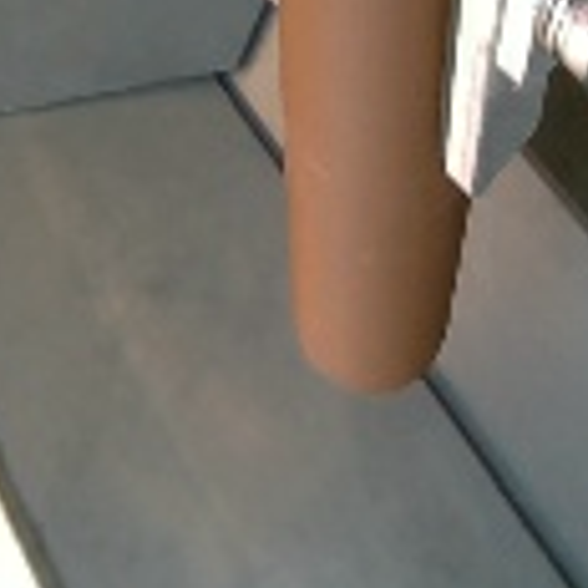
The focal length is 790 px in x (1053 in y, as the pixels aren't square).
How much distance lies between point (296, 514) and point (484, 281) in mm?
135

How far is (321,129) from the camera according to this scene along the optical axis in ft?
0.456

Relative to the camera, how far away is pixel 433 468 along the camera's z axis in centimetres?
42.4

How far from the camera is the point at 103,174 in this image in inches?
19.51

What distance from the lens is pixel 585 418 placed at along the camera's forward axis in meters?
0.392

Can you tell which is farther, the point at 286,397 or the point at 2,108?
the point at 2,108

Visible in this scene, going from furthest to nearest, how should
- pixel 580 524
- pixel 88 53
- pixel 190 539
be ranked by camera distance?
pixel 88 53, pixel 190 539, pixel 580 524

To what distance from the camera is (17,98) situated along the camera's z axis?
0.512 metres

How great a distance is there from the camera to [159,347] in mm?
459

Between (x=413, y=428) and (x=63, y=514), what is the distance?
190 millimetres

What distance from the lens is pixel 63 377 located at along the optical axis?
462 millimetres

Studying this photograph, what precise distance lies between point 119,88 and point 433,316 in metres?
0.374

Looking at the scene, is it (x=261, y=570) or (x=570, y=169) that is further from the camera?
(x=261, y=570)

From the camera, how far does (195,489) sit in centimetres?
43.6

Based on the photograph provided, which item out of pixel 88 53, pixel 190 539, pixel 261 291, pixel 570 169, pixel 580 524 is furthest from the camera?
pixel 88 53

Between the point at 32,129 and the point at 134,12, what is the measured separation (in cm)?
9.0

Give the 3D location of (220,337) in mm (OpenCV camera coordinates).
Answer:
(-41, 18, 457)

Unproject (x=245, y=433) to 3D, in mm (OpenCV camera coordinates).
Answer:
(-25, 56, 440)

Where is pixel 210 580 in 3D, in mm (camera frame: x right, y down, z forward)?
(-42, 110, 422)

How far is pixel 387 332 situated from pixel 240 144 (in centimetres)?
33.1

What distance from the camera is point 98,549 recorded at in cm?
43.3

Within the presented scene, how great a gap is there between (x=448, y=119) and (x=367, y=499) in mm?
310

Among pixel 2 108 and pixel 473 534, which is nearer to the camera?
pixel 473 534
